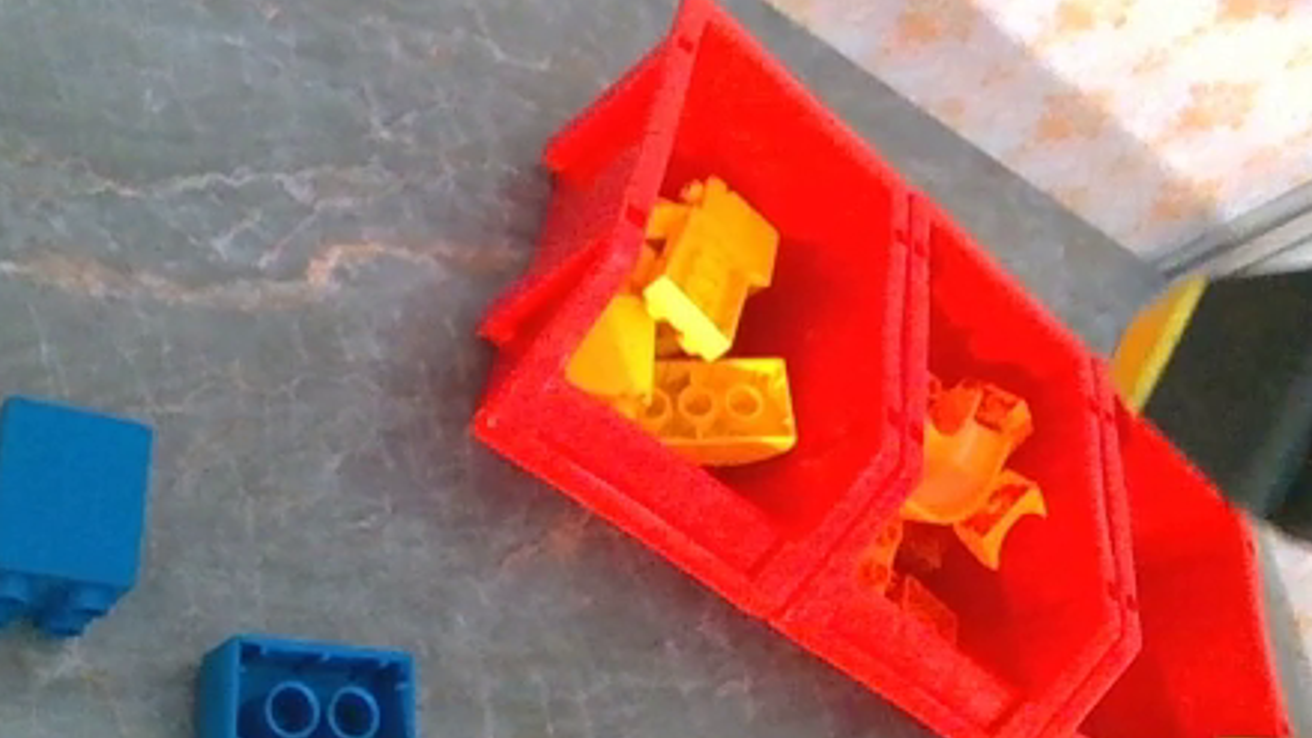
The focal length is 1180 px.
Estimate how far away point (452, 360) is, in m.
0.38
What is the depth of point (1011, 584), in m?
0.46
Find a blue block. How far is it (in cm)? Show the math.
Position in the image: (46, 536)
Endpoints: (36, 619), (68, 406)
Span in pixels = sqrt((68 - 36)**2 + (619 - 406)**2) = 215 px
Real span ~ 4.7 cm
Distance = focal length * real span / span in pixels = 1180 * 4.7 / 215 = 25.8 cm
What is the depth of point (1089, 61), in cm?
71.7
